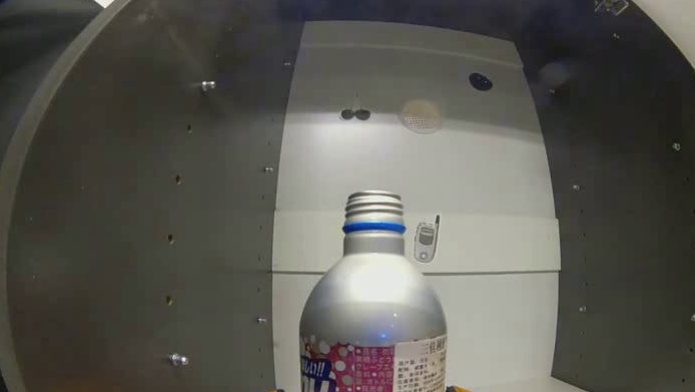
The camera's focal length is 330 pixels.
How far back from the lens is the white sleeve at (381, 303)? This image doesn't seem to have a white sleeve in it.
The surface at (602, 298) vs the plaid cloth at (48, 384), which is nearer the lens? I can't spot any plaid cloth.
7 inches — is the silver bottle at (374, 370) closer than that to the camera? yes
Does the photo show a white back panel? yes
